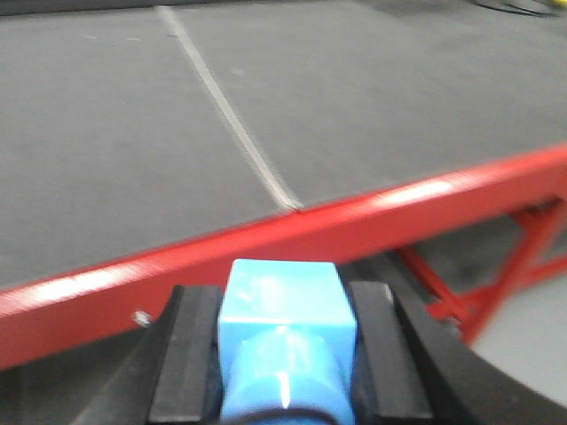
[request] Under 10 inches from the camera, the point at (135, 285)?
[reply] nope
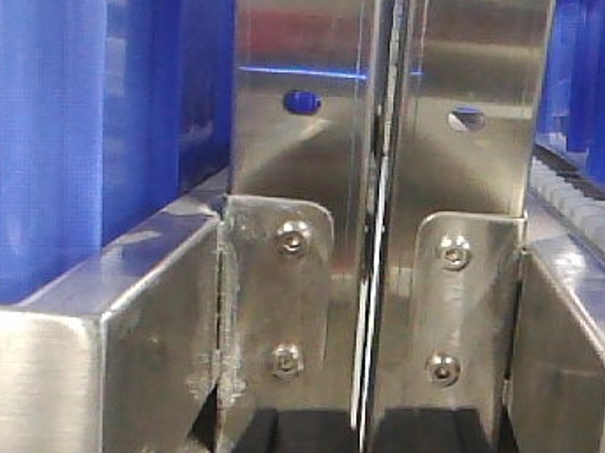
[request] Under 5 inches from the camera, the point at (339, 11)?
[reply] nope
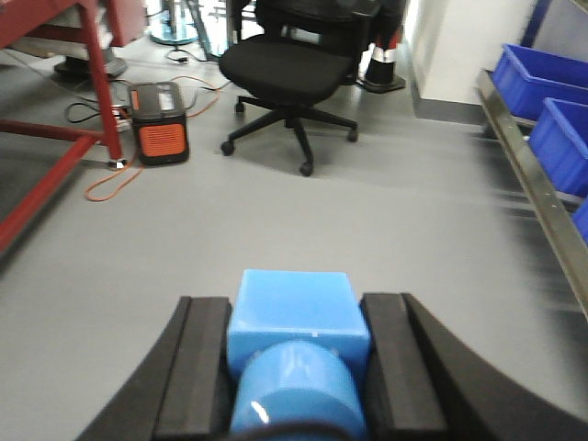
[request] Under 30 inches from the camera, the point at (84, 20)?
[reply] nope
